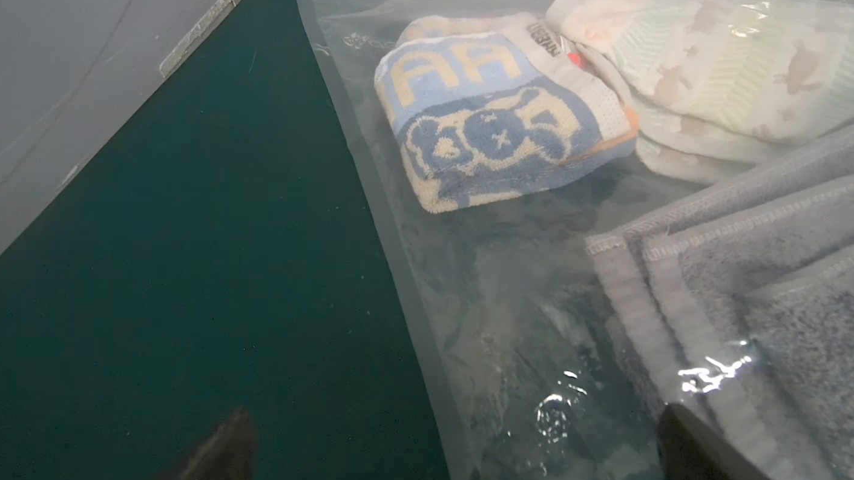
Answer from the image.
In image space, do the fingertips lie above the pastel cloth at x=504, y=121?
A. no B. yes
A
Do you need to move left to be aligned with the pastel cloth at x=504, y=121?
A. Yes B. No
B
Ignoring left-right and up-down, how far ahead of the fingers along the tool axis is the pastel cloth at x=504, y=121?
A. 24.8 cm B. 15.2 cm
B
